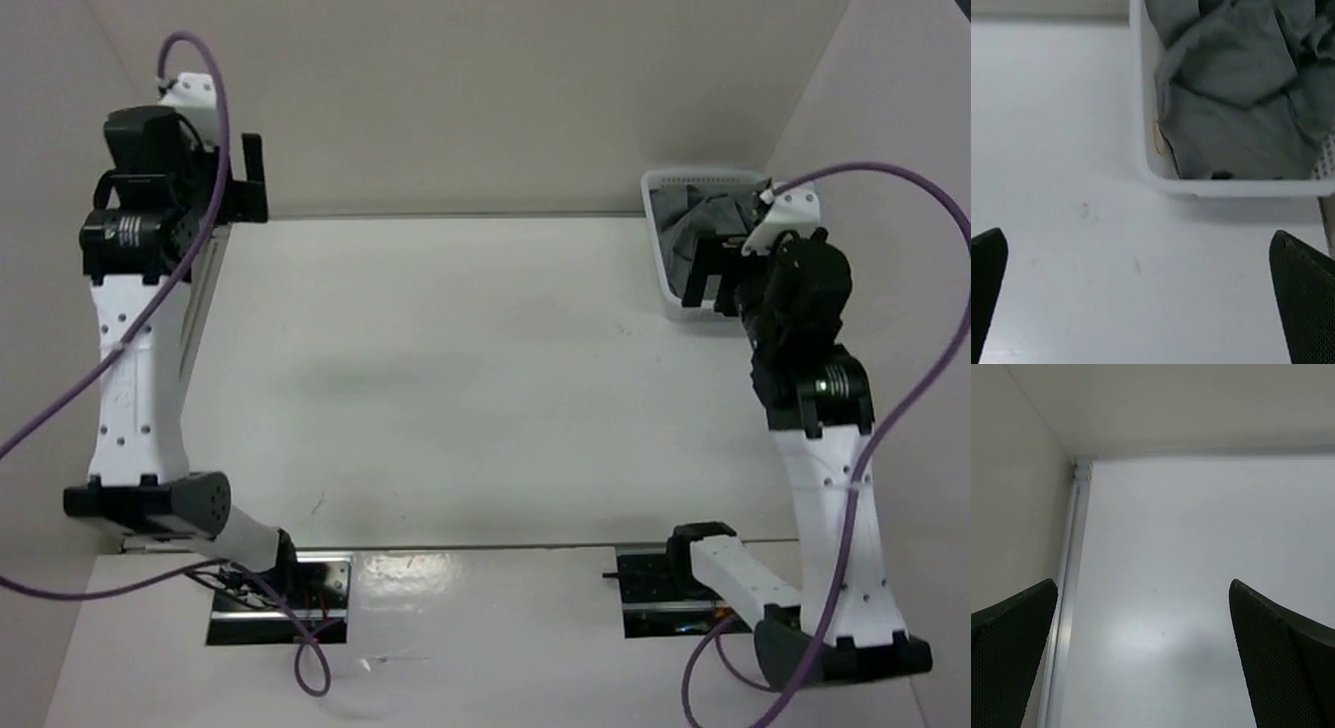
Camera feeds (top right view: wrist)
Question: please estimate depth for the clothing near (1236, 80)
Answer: 59.5 centimeters.

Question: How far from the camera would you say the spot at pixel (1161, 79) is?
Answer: I'd say 54.3 centimeters.

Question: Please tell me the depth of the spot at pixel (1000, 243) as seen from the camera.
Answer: Around 14.3 centimeters.

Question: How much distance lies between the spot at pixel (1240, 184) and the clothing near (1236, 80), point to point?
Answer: I'd say 19.3 centimeters.

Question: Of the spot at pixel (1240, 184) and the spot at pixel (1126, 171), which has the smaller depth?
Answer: That's the spot at pixel (1240, 184).

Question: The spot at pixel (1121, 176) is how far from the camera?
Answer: Roughly 56.8 centimeters.

